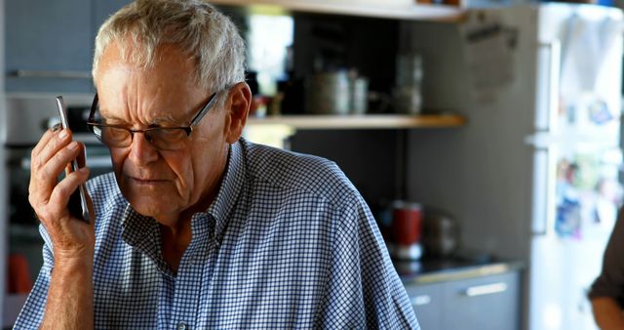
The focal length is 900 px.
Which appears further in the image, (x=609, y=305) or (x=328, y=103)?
(x=328, y=103)

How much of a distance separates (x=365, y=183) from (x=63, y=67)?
5.42 feet

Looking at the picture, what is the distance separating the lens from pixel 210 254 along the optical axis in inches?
53.5

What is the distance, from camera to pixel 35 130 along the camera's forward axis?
274 centimetres

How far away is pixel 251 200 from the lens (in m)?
1.41

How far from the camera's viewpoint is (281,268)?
1.35 metres

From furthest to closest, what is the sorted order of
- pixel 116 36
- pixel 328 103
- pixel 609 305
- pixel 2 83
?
pixel 328 103 > pixel 2 83 > pixel 609 305 > pixel 116 36

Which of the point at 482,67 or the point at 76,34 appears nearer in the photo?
the point at 76,34

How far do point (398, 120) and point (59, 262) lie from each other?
240 centimetres

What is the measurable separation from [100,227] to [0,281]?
1385mm

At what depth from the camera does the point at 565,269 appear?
378 cm

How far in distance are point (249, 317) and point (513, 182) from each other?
2.56 m

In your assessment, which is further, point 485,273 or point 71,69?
point 485,273

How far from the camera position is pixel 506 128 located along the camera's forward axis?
12.2ft

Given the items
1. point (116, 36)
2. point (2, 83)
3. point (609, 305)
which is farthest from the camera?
point (2, 83)

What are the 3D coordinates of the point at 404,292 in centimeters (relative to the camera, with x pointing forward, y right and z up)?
(140, 14, -20)

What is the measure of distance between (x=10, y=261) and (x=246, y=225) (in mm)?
1632

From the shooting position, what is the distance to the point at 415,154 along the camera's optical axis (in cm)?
413

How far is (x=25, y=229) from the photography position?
2.77 m

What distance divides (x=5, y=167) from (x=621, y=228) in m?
1.74

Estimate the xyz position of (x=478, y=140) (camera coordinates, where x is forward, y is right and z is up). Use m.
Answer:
(3.84, 0.71, 0.11)

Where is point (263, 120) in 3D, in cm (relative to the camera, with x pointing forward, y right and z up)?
(322, -17, 16)

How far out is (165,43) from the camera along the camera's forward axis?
4.04 ft
